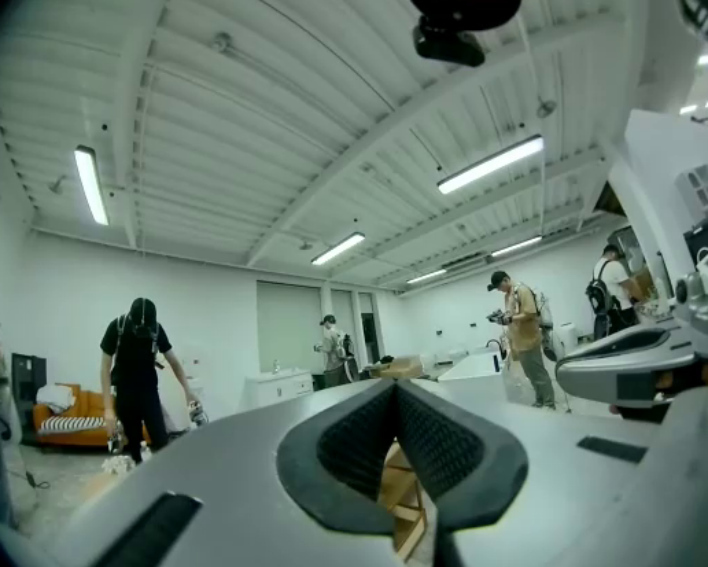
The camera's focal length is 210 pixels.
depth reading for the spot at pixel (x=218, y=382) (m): 2.9
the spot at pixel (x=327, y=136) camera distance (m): 1.6
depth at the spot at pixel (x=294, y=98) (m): 1.3
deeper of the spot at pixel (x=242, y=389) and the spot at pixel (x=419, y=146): spot at pixel (x=242, y=389)
